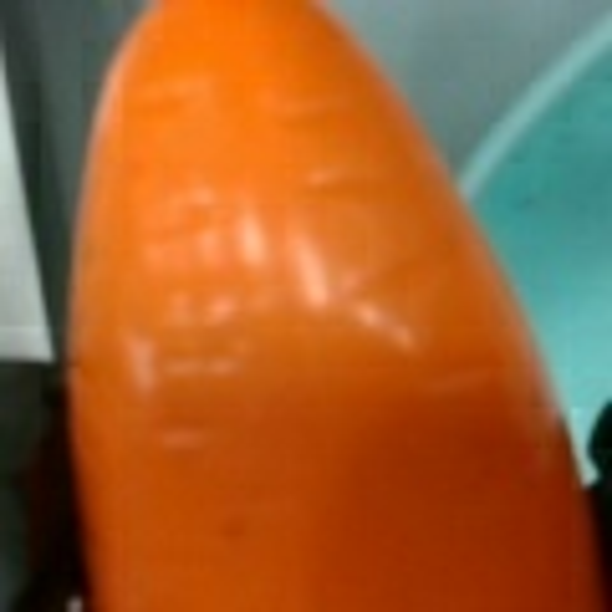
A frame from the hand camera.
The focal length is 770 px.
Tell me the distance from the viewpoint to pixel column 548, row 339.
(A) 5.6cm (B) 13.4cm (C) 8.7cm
B
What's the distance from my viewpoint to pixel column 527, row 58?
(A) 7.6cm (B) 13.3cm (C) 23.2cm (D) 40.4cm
B
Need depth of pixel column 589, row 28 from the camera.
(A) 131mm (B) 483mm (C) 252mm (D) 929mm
A
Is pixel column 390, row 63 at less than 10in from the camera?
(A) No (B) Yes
B
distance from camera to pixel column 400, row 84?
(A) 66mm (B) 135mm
B
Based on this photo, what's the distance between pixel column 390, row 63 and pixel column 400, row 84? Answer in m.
0.004m
